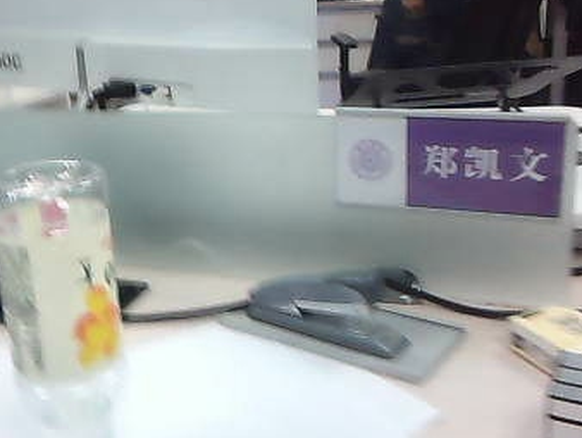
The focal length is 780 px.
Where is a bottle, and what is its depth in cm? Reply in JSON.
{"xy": [50, 216], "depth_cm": 40.1}
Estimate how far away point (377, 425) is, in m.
0.523
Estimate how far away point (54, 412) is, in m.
0.433
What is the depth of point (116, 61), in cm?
94.3
